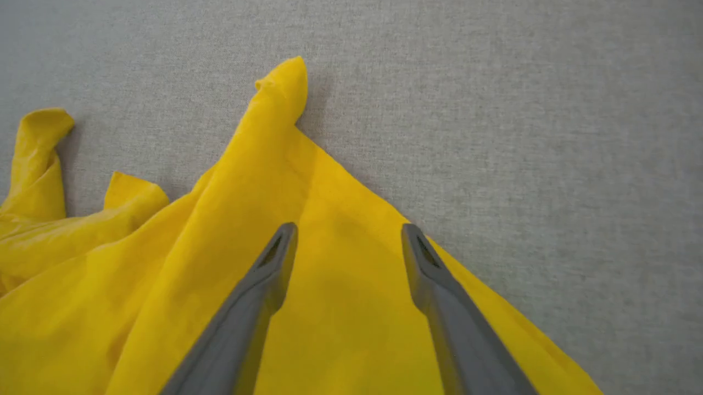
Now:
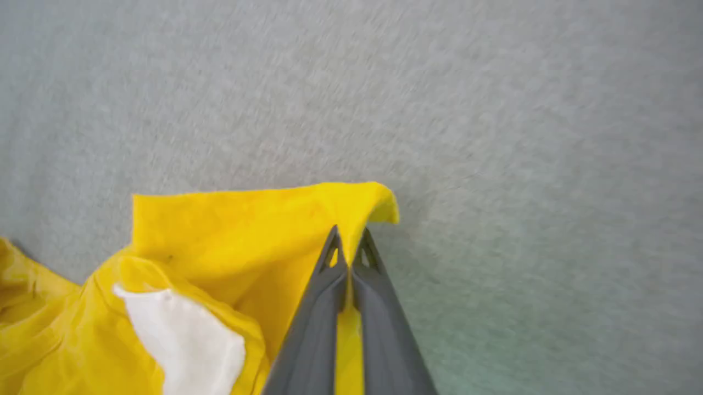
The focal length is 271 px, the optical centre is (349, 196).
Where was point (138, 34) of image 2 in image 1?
[49, 81]
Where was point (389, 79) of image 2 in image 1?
[201, 43]
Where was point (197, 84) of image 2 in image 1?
[89, 91]
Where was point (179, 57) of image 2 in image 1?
[76, 82]
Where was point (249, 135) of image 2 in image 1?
[122, 104]
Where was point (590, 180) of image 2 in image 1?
[318, 49]
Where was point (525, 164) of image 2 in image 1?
[282, 55]
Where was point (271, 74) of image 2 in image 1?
[133, 68]
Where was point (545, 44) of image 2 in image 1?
out of view
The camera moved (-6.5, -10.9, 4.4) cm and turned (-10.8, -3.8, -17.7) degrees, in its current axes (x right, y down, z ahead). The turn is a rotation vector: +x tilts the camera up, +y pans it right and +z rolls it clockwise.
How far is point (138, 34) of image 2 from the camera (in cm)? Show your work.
Same point in image 1: (49, 81)
Lens distortion: too large to triangulate
Estimated depth: about 15.5 cm
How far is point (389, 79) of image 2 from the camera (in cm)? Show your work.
Same point in image 1: (201, 43)
Lens distortion: small
With the camera's turn undone = (201, 43) rotated by (10.8, 3.8, 17.7) degrees = (270, -69)
Parallax in y = -69 - 79 = -148 px
Pixels from centre = -69 - 196 = -265 px
Depth = (focal length * move down - pixels from centre * move ahead) / parallax = (271 * (-10.9) - (-265) * 4.4) / (-148) = (-2953.9 - (-1166)) / (-148) = -1787.9 / (-148) = 12.1 cm
